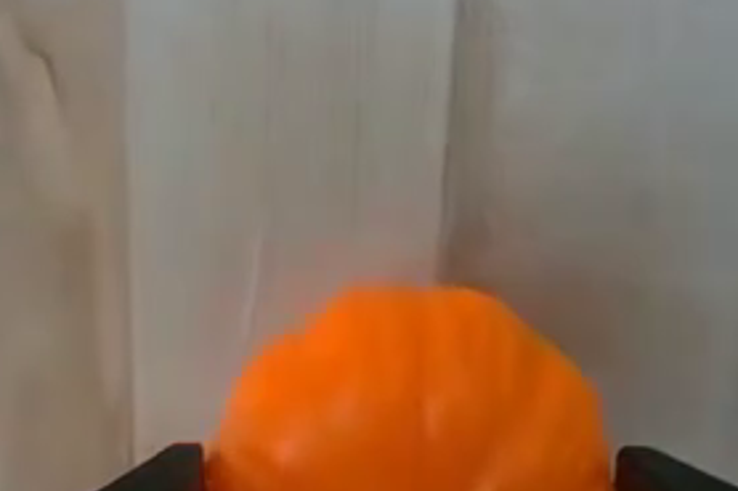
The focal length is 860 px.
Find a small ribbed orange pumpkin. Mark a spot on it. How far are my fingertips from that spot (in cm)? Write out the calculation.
Where the fingertips would meet: pixel (413, 482), depth ~ 11.0 cm
Small ribbed orange pumpkin: pixel (407, 484), depth ~ 9.8 cm
Ahead = object depth - fingertip depth = 9.8 - 11.0 = -1.2 cm
Right of the fingertips ~ -0.2 cm
Down from the fingertips ~ -0.2 cm
Distance = sqrt(ahead**2 + right**2 + down**2) = sqrt((-1.2)**2 + (-0.2)**2 + (-0.2)**2) = 1.2 cm
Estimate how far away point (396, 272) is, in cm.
12.3
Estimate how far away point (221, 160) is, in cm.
11.8
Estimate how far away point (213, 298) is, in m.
0.123
